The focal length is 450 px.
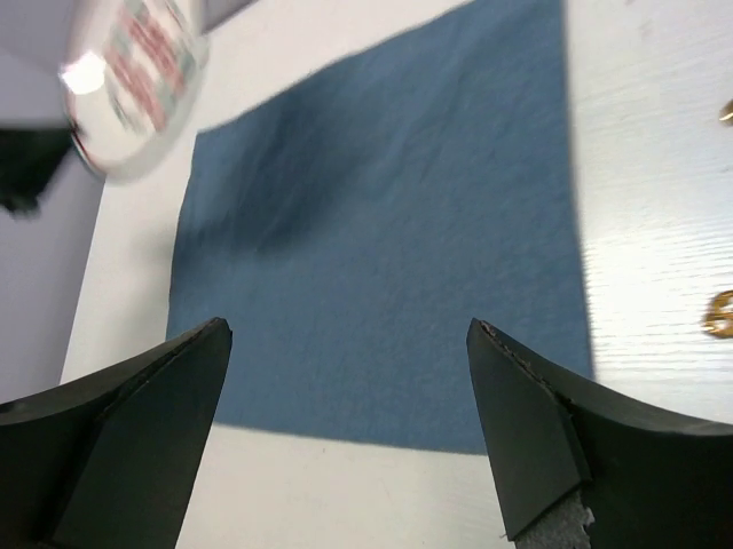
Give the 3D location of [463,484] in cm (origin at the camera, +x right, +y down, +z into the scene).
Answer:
(6.4, 13.4, 29.5)

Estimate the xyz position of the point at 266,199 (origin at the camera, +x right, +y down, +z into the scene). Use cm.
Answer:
(-11.0, -8.9, 48.9)

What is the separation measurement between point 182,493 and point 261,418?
1.048 feet

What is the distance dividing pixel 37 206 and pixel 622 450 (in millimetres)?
488

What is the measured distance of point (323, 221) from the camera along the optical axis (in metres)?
0.428

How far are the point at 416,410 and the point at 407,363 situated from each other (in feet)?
0.115

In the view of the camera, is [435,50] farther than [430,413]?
Yes

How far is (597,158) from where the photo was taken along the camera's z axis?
0.291 meters

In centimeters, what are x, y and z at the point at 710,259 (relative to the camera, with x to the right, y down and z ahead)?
(18.8, -1.2, 24.3)

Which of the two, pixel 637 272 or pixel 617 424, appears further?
pixel 637 272

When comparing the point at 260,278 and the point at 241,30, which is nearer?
the point at 260,278

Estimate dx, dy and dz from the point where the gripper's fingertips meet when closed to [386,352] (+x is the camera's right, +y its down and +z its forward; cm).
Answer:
(2.2, 4.0, 20.3)

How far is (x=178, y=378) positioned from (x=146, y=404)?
1.6 cm

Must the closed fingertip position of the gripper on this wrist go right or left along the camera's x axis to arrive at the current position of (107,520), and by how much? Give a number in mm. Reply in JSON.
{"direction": "left", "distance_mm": 41}

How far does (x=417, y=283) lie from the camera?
1.145ft

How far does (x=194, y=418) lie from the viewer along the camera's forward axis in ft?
0.395

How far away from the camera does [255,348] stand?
447 millimetres

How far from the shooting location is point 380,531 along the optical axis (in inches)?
12.69

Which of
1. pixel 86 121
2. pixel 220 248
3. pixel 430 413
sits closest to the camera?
pixel 430 413

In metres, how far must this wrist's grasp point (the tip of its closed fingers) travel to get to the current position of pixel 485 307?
0.184

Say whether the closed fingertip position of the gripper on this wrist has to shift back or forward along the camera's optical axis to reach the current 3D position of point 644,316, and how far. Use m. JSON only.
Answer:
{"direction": "forward", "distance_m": 0.106}

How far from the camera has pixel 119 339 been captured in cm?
63.2

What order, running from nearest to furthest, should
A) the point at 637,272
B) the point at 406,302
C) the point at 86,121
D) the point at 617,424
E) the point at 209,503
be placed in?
the point at 617,424 → the point at 637,272 → the point at 406,302 → the point at 86,121 → the point at 209,503

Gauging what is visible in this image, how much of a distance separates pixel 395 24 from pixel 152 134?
0.255m

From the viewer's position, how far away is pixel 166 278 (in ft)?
1.928

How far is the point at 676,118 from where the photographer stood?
269 mm

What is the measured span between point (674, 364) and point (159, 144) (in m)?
0.387
